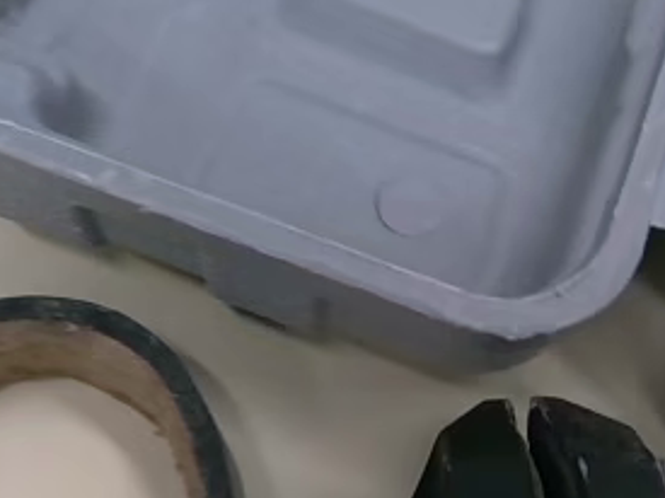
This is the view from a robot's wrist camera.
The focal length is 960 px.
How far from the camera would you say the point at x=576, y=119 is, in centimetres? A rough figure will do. 12
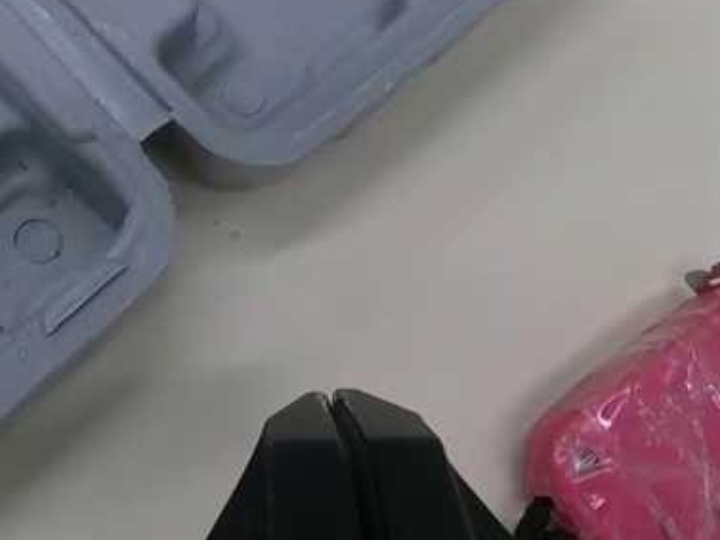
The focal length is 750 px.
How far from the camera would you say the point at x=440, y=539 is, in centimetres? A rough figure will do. 6
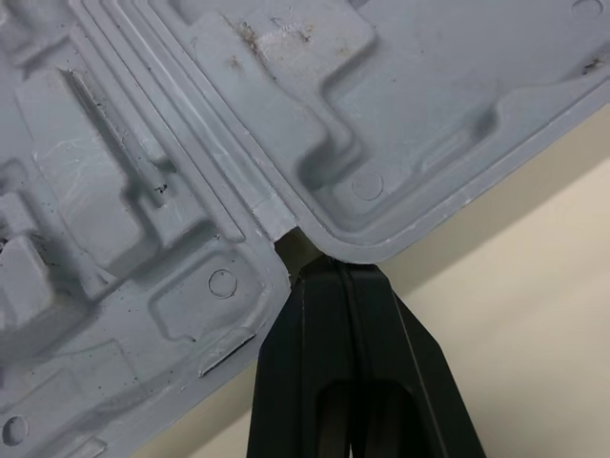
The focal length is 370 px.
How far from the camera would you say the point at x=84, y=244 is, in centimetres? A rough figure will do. 10
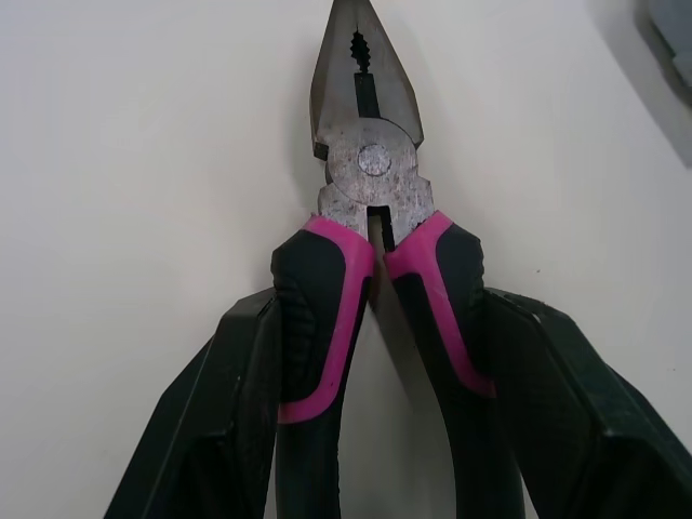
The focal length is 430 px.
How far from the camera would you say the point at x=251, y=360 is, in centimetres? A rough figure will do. 7
